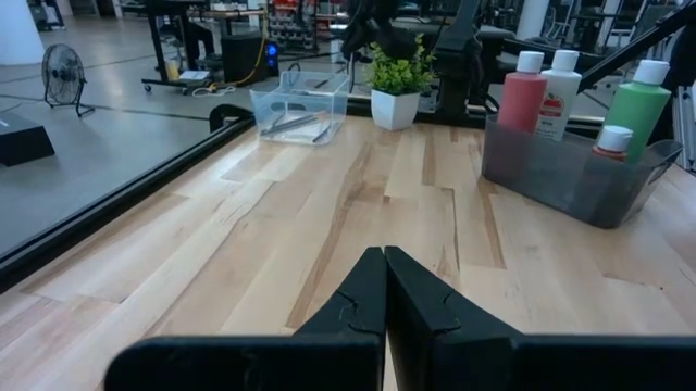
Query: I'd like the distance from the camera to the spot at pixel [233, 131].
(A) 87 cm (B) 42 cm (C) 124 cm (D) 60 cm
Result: (D) 60 cm
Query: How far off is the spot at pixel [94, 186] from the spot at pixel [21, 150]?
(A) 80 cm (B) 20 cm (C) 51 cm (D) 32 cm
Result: (A) 80 cm
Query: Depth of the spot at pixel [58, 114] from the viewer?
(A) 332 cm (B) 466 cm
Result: (A) 332 cm
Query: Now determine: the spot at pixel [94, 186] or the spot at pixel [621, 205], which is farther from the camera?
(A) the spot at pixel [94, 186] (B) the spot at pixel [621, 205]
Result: (A) the spot at pixel [94, 186]
